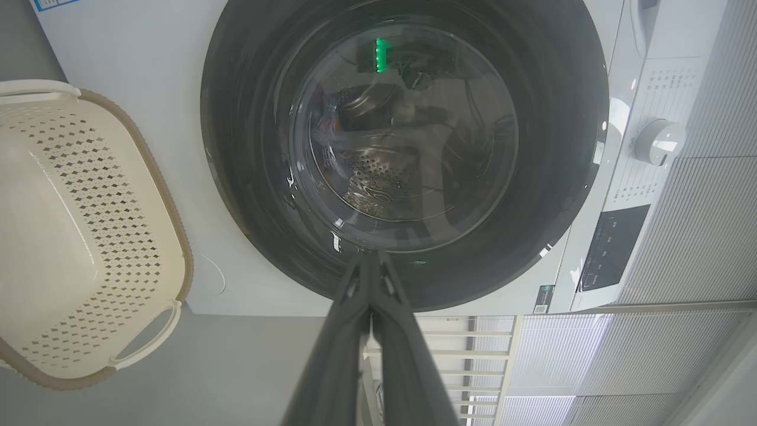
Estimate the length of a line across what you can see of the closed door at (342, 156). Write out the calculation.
True size ≈ 45.3 cm
Edge pixels: (207, 156), (592, 156)
Size in pixels = 592 - 207 = 385 px
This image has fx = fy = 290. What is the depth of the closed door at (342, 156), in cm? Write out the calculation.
Distance = focal length × true size / size in pixels = 290 × 45.3 / 385 = 34.1 cm
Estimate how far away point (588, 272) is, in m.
0.43
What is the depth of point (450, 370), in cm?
155.2
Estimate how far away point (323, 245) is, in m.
0.43
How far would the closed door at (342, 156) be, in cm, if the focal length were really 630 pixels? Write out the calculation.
Distance = focal length × true size / size in pixels = 630 × 45.3 / 385 = 74.1 cm
